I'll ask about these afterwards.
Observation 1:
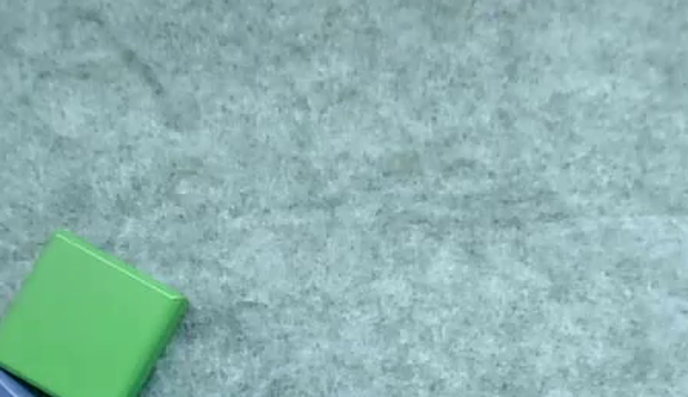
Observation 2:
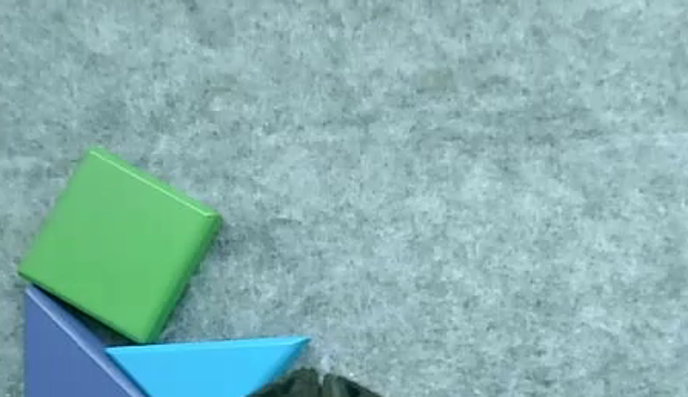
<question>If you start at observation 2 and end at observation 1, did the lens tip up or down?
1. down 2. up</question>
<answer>2.</answer>
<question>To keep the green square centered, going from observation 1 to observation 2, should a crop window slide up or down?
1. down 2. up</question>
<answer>2.</answer>
